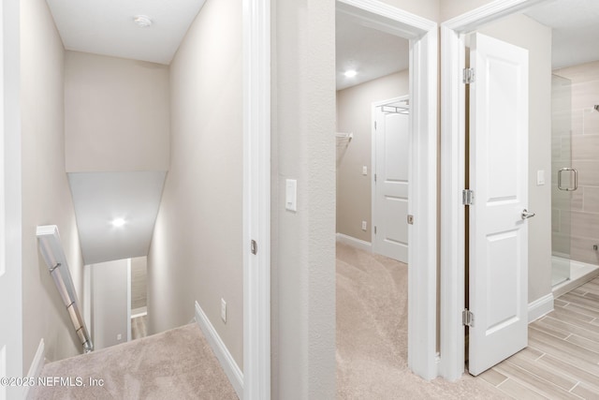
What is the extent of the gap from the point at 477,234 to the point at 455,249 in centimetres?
18

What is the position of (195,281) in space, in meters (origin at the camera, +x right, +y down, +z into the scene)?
(-0.90, 0.70, 2.86)

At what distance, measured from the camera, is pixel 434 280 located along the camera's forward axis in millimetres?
2023

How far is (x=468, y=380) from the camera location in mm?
2029

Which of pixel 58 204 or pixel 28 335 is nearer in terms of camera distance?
pixel 28 335

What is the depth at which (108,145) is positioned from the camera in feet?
11.8

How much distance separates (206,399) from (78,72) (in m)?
3.31

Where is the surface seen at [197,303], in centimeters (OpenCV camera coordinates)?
(-84, 85, 276)

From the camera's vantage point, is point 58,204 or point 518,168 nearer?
point 518,168

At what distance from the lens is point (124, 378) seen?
197cm

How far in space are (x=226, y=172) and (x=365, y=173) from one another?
3.26 m

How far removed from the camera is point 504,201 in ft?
7.17

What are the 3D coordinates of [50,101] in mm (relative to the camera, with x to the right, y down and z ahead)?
(-1935, -762, 2588)

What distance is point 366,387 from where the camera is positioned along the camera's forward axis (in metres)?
1.94

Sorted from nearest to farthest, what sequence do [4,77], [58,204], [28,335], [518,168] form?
[4,77] < [28,335] < [518,168] < [58,204]

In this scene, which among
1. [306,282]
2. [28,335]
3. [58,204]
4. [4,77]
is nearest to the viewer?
[4,77]

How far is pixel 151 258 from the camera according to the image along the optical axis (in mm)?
5660

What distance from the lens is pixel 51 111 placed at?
262 cm

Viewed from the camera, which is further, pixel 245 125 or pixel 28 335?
pixel 28 335

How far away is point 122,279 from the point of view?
6.99 metres

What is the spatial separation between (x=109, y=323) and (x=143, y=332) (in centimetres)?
178

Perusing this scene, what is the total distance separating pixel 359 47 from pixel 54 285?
138 inches

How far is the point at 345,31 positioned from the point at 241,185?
7.12 ft
